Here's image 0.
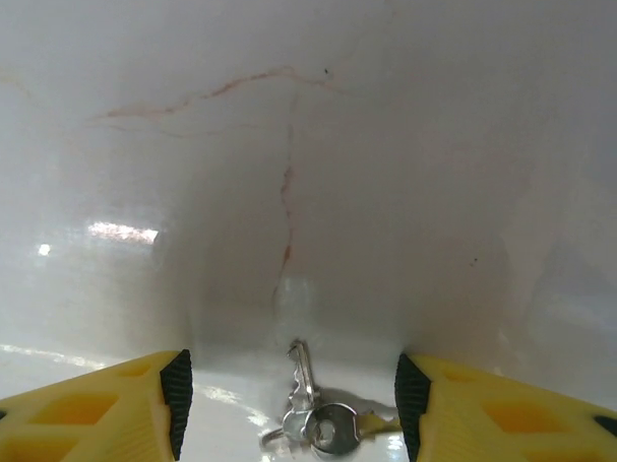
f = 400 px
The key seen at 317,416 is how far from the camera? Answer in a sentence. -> The range from the camera to the key seen at 317,416 is 9.9 centimeters.
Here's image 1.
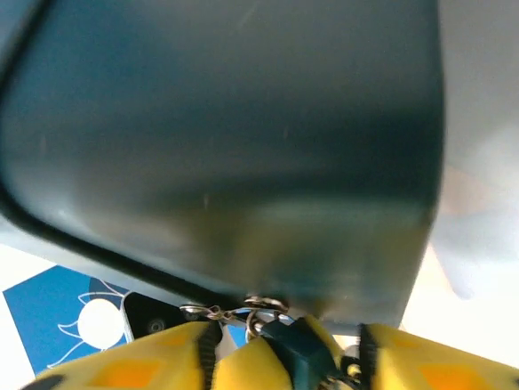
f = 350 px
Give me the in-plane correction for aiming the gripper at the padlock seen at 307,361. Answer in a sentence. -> The in-plane displacement between the gripper axis and the padlock seen at 307,361 amounts to 0.5 centimeters right and 0.2 centimeters down.
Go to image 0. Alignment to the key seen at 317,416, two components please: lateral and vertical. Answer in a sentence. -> Aiming the tool tip at the key seen at 317,416 without moving forward requires 0.6 centimeters right and 1.4 centimeters down.
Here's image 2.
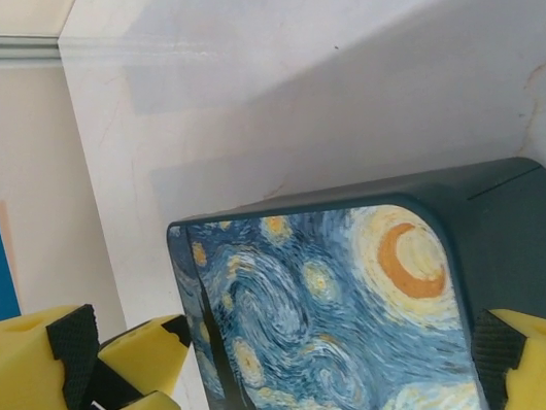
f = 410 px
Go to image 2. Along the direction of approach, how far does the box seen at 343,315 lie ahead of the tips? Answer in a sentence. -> The axial distance from the jaws to the box seen at 343,315 is 2.6 centimeters.
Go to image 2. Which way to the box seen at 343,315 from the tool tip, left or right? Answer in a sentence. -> Relative to my fingers, the box seen at 343,315 is on my right.
